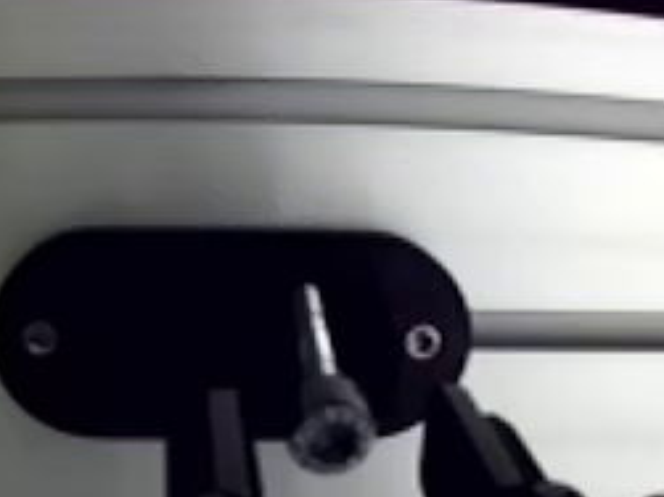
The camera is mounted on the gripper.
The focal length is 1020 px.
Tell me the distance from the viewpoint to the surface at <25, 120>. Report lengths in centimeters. 21.2 cm
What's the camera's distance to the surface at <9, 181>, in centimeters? 21.1 cm
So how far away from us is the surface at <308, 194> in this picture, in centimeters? 22.1 cm
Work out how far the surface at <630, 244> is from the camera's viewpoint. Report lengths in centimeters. 23.3 cm
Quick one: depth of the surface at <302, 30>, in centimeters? 21.4 cm
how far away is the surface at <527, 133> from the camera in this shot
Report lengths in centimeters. 22.6 cm
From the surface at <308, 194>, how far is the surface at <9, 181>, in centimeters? 6.5 cm
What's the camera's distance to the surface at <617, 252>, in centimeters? 23.3 cm
